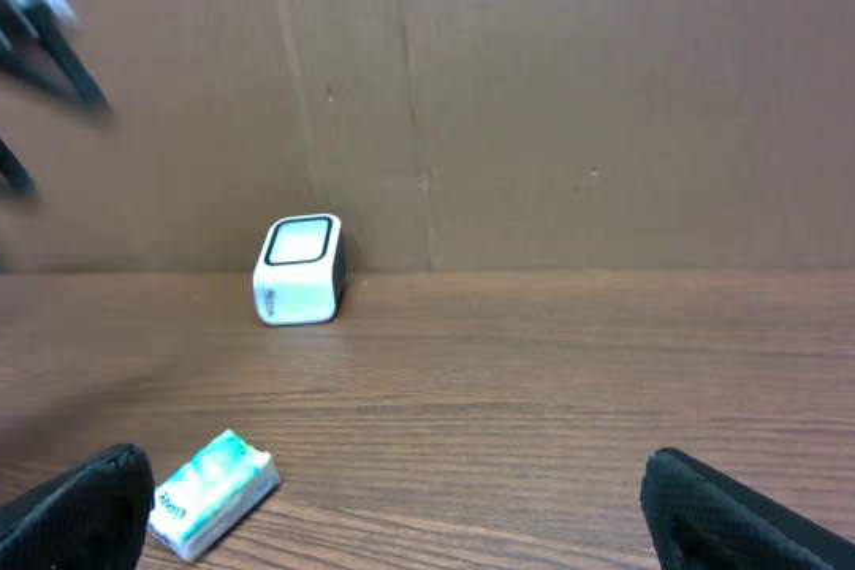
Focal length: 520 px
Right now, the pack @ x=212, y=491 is 26.8 cm from the gripper tips.
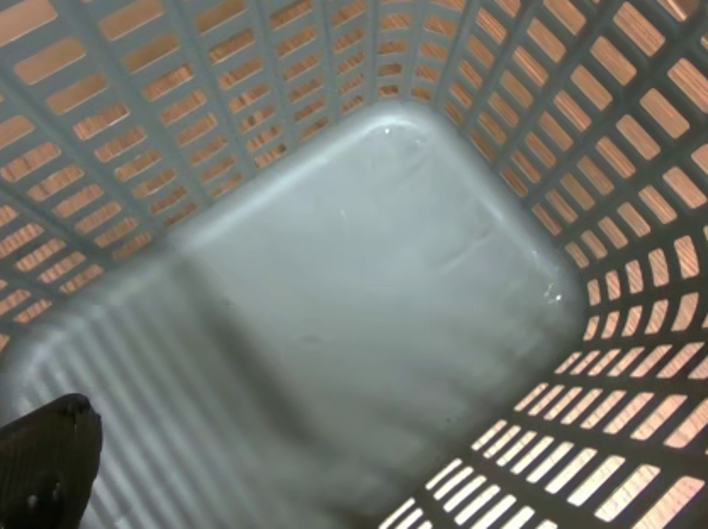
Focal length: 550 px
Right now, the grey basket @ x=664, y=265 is 25.4 cm from the gripper tips.
